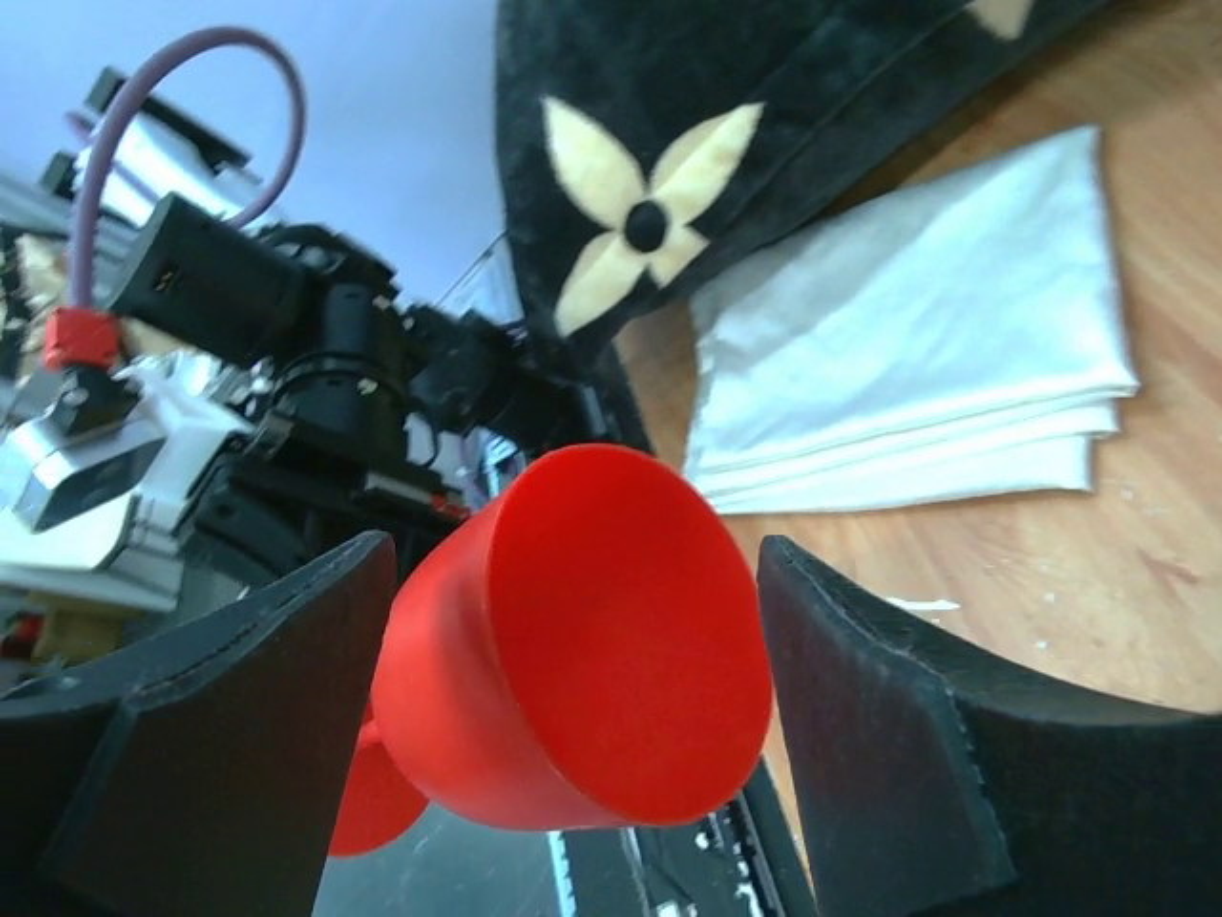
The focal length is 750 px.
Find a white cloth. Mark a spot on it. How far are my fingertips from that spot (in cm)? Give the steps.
Where the fingertips would meet: pixel (573, 551), depth ≈ 14.9 cm
White cloth: pixel (923, 348), depth ≈ 39.8 cm
Ahead = object depth − fingertip depth = 39.8 − 14.9 = 24.9 cm
Right of the fingertips ≈ 17.7 cm
Down from the fingertips ≈ -7.6 cm
Total distance = √(ahead² + right² + down²) = √(24.9² + 17.7² + (-7.6)²) = 31.5 cm
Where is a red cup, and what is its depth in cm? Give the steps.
Location: (575, 679)
Opposite edges: (567, 449), (567, 828)
Size in pixels = 828 − 449 = 379 px
Physical size ≈ 7.8 cm
Depth = focal length × physical size / size in pixels = 750 × 7.8 / 379 = 15.4 cm
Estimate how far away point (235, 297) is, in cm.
30.1
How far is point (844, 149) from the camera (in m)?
0.420
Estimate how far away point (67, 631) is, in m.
3.879
